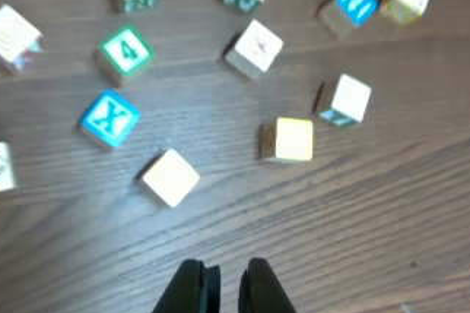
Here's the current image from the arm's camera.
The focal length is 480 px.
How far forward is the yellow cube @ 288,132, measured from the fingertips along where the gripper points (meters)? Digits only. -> 0.252
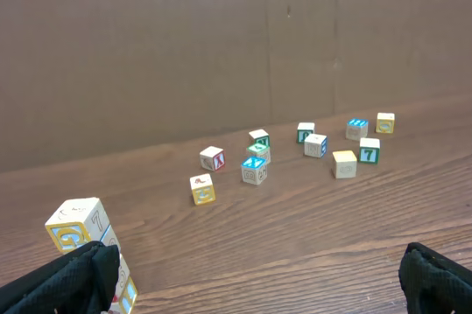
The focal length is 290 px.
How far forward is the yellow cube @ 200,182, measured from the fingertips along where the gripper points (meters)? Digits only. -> 0.282
